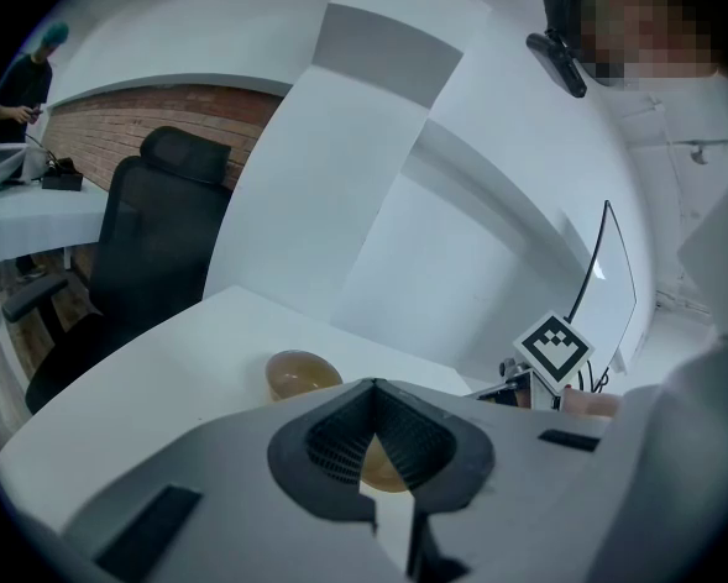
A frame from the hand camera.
the spot at pixel 401,376 z-depth (m): 0.450
estimated depth of the spot at pixel 214,178 (m): 0.474
the spot at pixel 382,263 distance from the spot at pixel 508,379 (m): 0.580
the spot at pixel 321,246 camera distance (m): 0.485
range to the spot at pixel 382,263 (m): 0.681
camera range to the spot at pixel 406,346 (m): 0.772
spatial distance the spot at pixel 401,376 to the spot at pixel 406,346 (m): 0.333
the spot at pixel 300,371 distance from lens (m): 0.285
